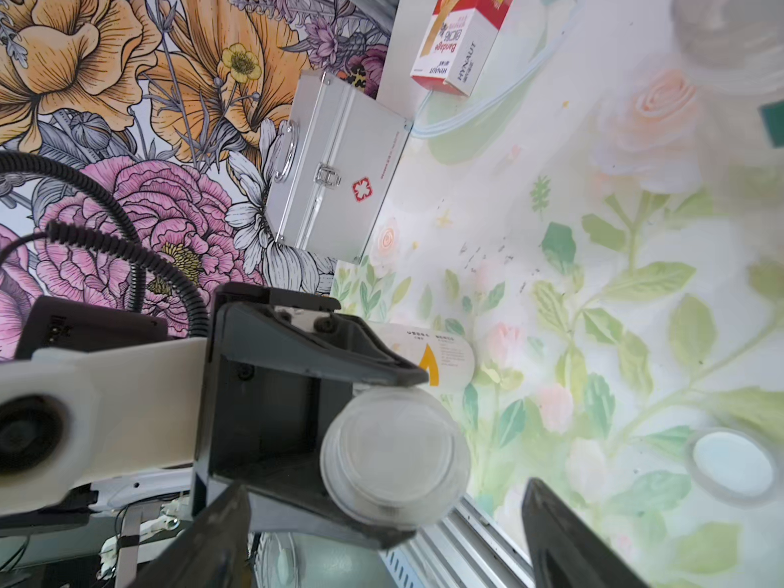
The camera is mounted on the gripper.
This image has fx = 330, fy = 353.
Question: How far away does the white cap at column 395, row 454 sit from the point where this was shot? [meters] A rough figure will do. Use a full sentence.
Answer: From the lens, the white cap at column 395, row 454 is about 0.10 meters away.

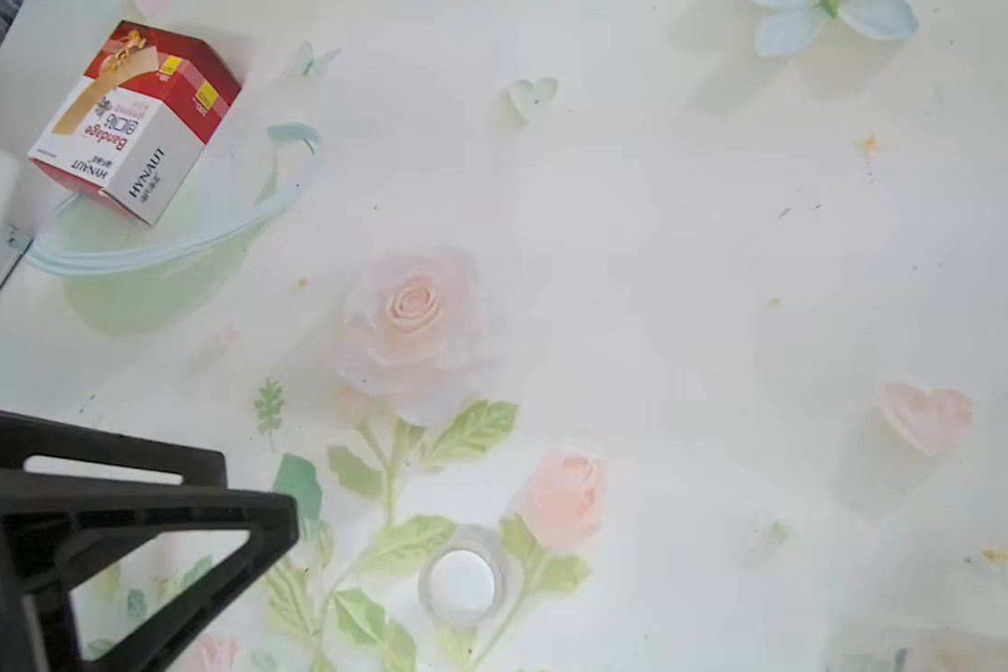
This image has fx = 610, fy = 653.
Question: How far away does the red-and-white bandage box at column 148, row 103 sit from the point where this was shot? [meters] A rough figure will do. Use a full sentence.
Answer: From the lens, the red-and-white bandage box at column 148, row 103 is about 0.45 meters away.

